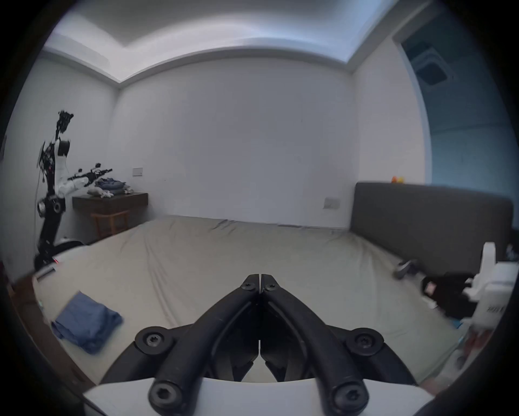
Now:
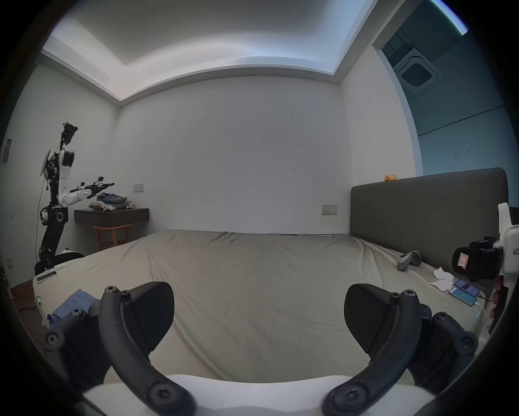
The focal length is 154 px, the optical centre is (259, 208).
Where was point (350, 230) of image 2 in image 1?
[351, 225]
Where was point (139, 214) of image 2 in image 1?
[137, 200]
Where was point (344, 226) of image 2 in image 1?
[345, 220]
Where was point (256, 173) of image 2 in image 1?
[259, 161]
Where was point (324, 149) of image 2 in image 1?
[331, 141]
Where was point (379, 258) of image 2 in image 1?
[378, 262]
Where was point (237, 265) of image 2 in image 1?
[236, 260]
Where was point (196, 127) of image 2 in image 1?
[198, 110]
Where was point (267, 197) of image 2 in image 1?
[269, 186]
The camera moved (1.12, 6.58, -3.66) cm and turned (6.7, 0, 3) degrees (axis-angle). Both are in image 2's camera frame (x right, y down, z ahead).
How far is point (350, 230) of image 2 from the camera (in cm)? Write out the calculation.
In image 1: (351, 225)
Lens distortion: too large to triangulate
Depth by eye ≈ 141.3 cm
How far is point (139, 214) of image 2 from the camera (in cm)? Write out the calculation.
In image 1: (137, 200)
Lens distortion: too large to triangulate
Depth by eye ≈ 134.8 cm
